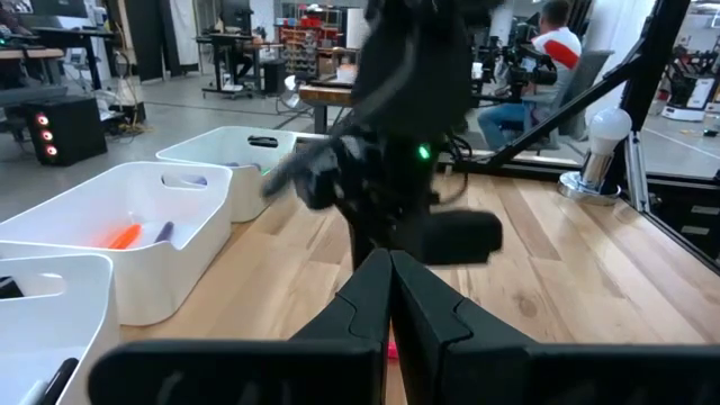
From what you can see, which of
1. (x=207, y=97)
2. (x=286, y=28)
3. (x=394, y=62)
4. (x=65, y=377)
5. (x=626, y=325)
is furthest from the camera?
(x=207, y=97)

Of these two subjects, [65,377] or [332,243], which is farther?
[332,243]

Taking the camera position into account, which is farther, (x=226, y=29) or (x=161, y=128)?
(x=226, y=29)

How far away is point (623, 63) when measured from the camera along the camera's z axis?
62.5 cm

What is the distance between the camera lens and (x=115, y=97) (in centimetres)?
356.8

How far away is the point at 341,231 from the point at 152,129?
386.0cm

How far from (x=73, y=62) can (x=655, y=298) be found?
4.659 metres

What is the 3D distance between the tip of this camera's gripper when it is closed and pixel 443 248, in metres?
0.114

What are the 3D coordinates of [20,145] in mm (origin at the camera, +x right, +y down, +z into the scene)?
(-2969, -523, 3132)

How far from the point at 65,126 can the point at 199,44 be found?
2453 millimetres

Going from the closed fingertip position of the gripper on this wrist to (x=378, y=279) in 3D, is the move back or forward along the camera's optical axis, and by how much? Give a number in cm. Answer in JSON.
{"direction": "back", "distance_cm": 2.7}

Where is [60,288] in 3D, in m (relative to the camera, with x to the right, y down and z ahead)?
(-0.223, 0.061, 0.266)

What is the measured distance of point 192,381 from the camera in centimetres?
3.5

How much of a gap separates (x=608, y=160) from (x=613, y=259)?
234mm

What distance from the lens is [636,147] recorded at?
2.041 feet

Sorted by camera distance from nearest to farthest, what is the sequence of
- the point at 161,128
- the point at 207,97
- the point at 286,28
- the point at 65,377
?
the point at 65,377 → the point at 161,128 → the point at 286,28 → the point at 207,97

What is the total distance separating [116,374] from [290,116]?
4.340m

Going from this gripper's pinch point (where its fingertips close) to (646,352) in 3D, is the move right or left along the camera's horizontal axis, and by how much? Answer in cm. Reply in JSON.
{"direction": "right", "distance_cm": 1.8}

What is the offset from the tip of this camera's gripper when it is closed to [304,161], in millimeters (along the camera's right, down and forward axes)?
(-47, -47, 123)

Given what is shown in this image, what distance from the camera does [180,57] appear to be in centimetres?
465.2

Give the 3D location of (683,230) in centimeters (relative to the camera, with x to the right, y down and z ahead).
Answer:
(62.3, 4.7, 69.9)

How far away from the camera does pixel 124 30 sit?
12.935ft

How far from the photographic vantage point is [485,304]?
14.28 inches

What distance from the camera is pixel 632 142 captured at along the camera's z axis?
0.620 meters

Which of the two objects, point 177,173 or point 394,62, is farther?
point 177,173

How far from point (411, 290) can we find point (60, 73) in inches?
163.25

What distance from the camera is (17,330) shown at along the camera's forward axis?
261mm
